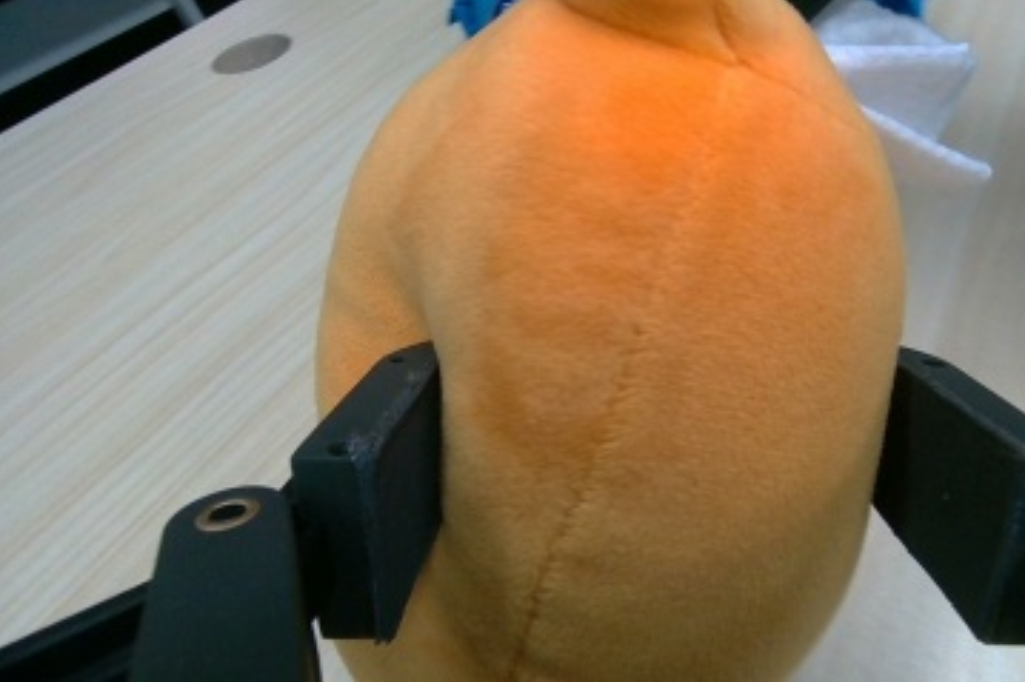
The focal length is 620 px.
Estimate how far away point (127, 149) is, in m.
0.33
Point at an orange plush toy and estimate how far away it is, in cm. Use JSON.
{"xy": [620, 229], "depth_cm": 6.6}
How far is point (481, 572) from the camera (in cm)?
7.2
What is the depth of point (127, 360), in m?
0.23
